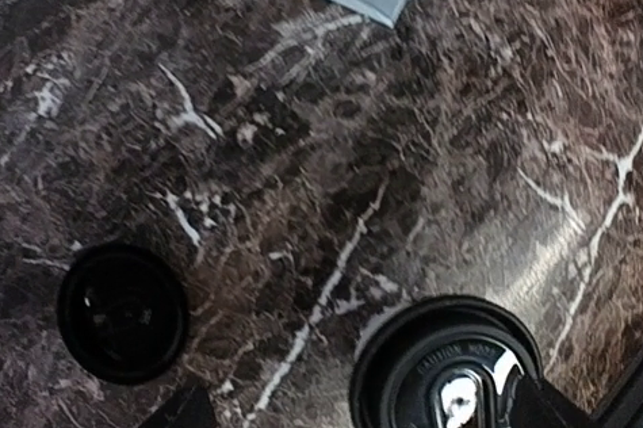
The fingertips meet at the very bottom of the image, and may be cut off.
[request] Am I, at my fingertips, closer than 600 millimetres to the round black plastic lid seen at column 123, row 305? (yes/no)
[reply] Yes.
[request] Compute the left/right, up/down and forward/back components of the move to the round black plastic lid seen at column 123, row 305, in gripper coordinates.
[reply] 153 millimetres left; 105 millimetres down; 144 millimetres forward.
